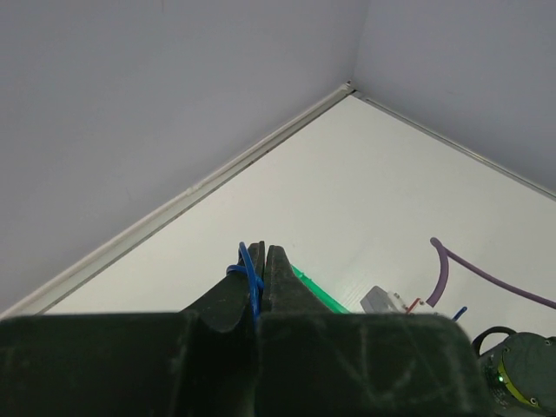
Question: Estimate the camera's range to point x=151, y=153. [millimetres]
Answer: 535 millimetres.

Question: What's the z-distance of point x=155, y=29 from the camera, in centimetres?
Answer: 42 centimetres.

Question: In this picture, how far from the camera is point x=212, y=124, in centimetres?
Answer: 60 centimetres.

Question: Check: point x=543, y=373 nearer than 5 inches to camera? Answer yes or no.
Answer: No.

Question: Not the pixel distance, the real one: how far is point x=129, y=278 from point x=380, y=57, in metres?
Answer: 0.75 metres.

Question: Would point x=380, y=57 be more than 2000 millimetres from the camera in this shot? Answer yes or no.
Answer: No.

